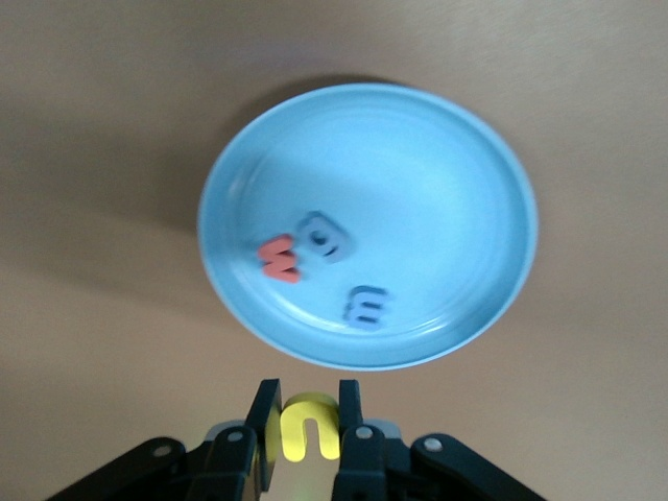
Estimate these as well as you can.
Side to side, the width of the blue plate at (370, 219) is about 19 centimeters.
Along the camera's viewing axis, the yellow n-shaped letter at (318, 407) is 15 centimeters out.
